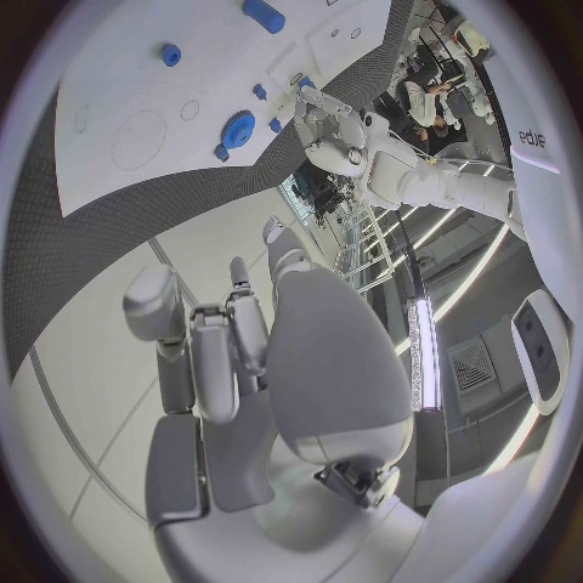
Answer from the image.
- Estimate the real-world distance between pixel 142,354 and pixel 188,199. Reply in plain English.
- The straight-line distance between pixel 142,354 and pixel 188,199 is 101.6 cm.
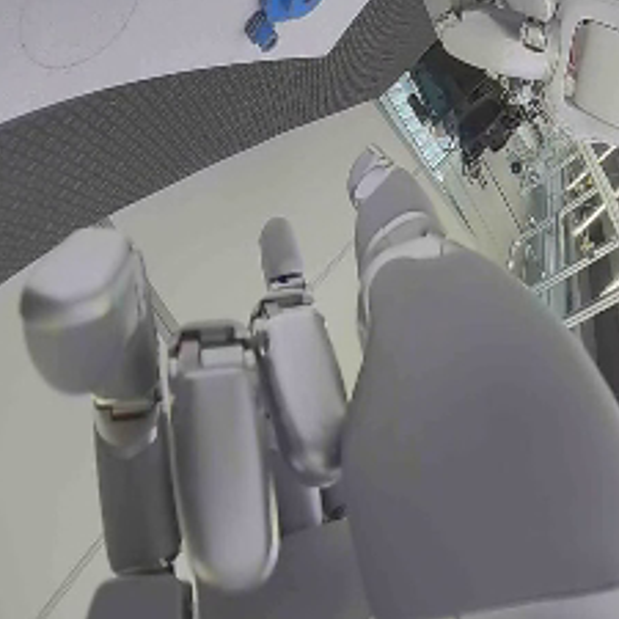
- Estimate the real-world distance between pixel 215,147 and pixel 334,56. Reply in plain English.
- The straight-line distance between pixel 215,147 and pixel 334,56 is 17.6 cm.
